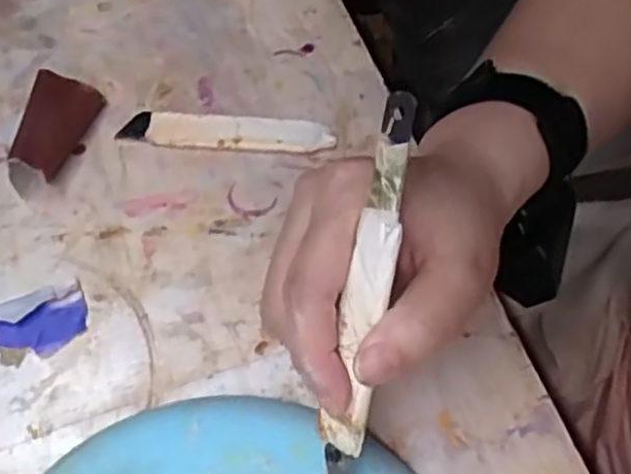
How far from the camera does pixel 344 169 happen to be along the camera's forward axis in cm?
24.0

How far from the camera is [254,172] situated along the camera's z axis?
341mm

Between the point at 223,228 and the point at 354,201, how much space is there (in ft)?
0.349

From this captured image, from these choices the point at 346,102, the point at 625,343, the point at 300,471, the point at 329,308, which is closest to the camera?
the point at 329,308

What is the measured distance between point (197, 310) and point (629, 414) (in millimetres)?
275

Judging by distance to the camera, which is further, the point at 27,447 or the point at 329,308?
the point at 27,447

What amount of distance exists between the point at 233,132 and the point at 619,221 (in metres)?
0.294

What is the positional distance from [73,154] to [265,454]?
18.0 centimetres

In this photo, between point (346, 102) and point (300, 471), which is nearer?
point (300, 471)

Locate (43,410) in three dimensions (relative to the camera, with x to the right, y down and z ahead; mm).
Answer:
(-109, 70, 284)

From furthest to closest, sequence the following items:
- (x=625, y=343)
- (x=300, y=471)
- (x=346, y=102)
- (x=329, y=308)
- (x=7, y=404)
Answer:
1. (x=625, y=343)
2. (x=346, y=102)
3. (x=7, y=404)
4. (x=300, y=471)
5. (x=329, y=308)

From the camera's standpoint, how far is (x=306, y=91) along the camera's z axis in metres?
0.367

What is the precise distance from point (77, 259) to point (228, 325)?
0.253ft

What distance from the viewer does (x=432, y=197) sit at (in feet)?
0.817

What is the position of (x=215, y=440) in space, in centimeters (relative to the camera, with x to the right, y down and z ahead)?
(-3.7, 7.5, 26.3)

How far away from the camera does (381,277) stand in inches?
8.90

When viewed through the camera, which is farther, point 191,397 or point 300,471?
point 191,397

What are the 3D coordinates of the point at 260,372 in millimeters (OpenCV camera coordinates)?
(-22, 55, 291)

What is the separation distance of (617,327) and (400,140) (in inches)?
11.51

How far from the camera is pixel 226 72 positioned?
373 millimetres

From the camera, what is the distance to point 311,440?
0.261 metres

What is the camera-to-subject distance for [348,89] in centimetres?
36.7

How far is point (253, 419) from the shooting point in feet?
0.880
